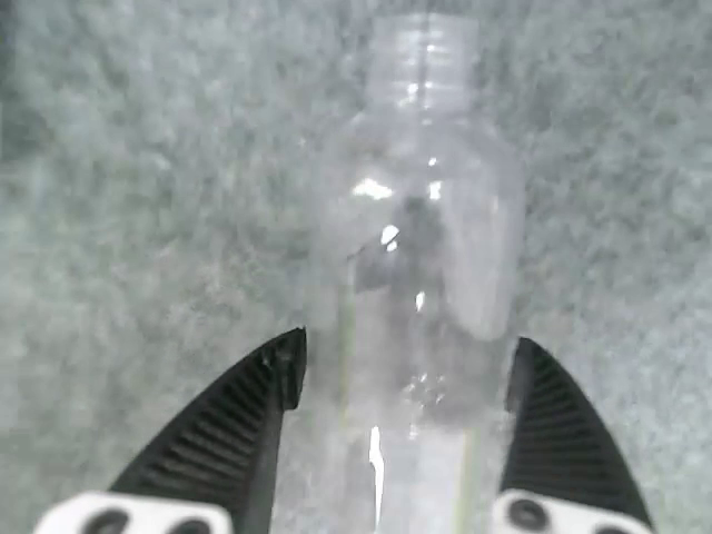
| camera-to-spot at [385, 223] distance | 0.115 m |
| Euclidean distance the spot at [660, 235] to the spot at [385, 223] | 0.071 m |
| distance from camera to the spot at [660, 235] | 0.127 m |
